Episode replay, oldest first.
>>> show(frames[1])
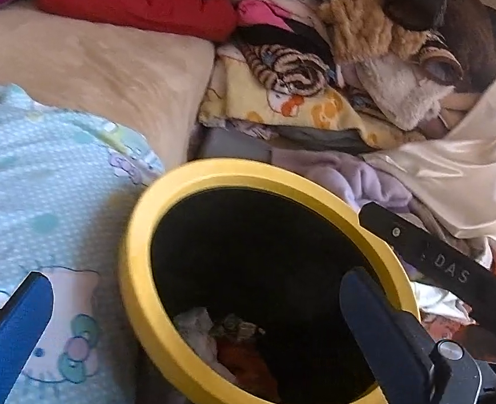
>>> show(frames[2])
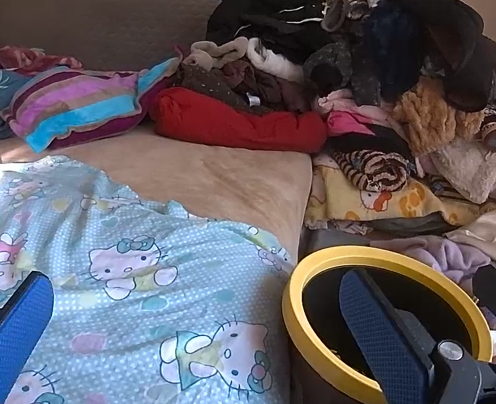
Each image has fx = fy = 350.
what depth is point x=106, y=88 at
0.881 m
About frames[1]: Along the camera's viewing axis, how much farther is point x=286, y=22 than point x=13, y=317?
0.748 m
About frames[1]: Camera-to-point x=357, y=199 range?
0.693 m
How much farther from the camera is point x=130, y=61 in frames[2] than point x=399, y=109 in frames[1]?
0.733 m
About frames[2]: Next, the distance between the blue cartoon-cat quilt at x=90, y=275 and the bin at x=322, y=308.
0.309 m
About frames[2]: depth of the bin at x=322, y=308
0.470 m
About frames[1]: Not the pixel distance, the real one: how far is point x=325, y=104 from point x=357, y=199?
0.314 m
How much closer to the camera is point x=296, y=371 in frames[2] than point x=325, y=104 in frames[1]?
0.538 m
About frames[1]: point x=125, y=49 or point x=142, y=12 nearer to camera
point x=125, y=49
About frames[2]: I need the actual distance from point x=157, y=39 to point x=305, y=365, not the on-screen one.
1.600 m
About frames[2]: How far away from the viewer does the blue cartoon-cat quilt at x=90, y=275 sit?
0.381 m
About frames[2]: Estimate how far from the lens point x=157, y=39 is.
1.524 m
